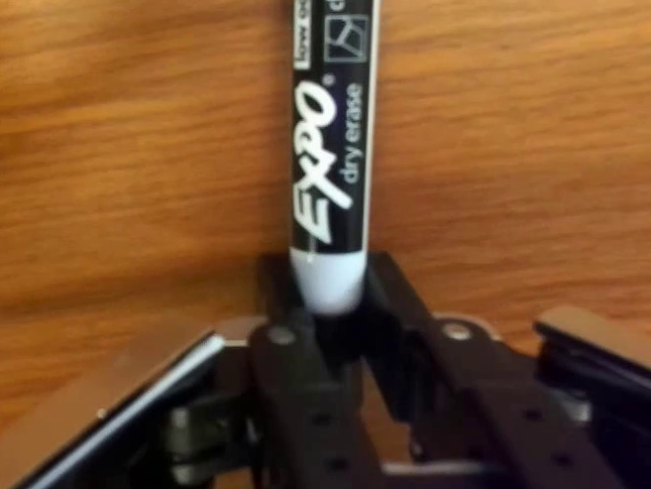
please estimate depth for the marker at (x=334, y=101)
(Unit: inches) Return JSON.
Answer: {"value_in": 5.6}
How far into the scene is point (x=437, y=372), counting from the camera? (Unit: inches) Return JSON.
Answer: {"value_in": 4.8}
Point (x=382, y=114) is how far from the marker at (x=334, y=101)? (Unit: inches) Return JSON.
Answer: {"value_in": 1.2}
